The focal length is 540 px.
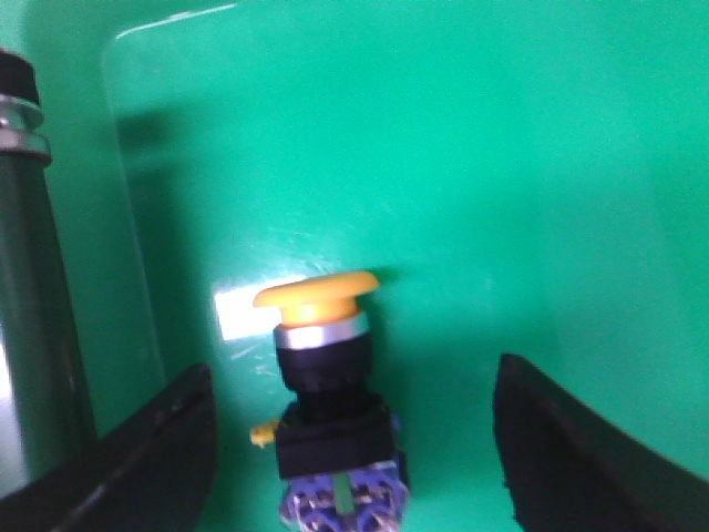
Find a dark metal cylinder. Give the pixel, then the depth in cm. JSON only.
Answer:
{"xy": [28, 277], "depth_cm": 12.7}

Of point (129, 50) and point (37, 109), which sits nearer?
point (37, 109)

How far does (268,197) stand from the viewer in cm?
19.1

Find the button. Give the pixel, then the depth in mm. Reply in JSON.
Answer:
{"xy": [329, 377], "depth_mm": 155}

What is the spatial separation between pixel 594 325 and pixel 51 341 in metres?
0.161

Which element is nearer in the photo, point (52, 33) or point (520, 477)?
point (520, 477)

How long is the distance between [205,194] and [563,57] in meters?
0.133

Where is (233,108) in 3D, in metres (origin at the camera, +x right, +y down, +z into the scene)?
(-0.042, -0.051, 0.193)

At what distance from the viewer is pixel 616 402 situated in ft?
0.594

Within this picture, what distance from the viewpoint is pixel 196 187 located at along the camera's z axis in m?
0.192

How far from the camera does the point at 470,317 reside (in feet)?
0.607

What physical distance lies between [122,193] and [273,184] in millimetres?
52

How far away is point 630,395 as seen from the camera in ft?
0.594

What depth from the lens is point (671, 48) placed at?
18.9cm

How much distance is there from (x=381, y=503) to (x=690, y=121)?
0.160 metres

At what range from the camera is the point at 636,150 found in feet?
0.613

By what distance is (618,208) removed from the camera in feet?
0.609

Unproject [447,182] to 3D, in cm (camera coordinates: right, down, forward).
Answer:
(3.3, -2.4, 18.8)

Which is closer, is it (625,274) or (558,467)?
(558,467)

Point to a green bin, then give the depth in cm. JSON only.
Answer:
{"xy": [499, 166], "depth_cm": 18.8}
